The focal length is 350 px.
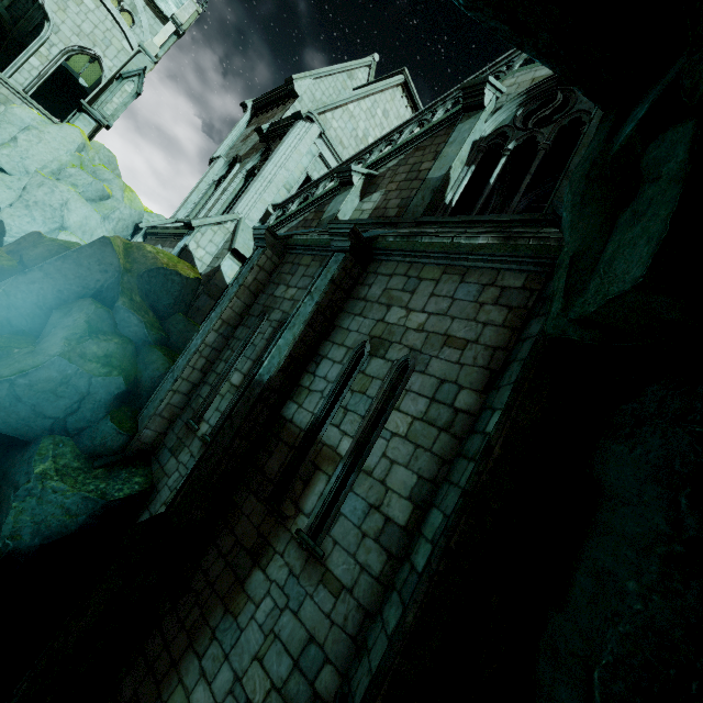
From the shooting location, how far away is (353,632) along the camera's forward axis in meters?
4.08

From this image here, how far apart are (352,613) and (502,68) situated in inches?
515

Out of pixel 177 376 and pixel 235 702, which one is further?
pixel 177 376

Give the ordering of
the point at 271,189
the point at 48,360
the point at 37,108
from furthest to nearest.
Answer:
the point at 37,108
the point at 271,189
the point at 48,360

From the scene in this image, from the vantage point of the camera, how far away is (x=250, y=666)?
14.6 feet

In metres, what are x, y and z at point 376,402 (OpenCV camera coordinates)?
(0.38, 0.79, 5.46)

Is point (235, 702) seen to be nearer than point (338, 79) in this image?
Yes

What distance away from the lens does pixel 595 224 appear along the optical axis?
3.79 meters

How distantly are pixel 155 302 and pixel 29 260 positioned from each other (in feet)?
9.57

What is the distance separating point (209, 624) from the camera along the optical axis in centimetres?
506

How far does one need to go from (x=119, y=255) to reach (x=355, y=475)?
8.48 metres

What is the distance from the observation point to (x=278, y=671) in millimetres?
4273

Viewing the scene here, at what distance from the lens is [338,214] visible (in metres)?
10.3

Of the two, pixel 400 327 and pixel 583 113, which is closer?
pixel 400 327

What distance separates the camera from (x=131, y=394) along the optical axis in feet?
27.7

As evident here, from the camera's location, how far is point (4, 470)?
6.90m

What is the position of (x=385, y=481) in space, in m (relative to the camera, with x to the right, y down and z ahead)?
(0.45, 1.76, 4.77)

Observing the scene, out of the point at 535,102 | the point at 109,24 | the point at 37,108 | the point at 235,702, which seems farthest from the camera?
the point at 109,24

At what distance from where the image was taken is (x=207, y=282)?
12.2 metres

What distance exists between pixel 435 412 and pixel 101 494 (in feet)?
21.6

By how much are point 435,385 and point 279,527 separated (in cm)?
319

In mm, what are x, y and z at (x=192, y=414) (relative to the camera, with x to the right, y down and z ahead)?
(-3683, 1466, 8156)

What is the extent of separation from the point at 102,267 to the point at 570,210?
10012 mm
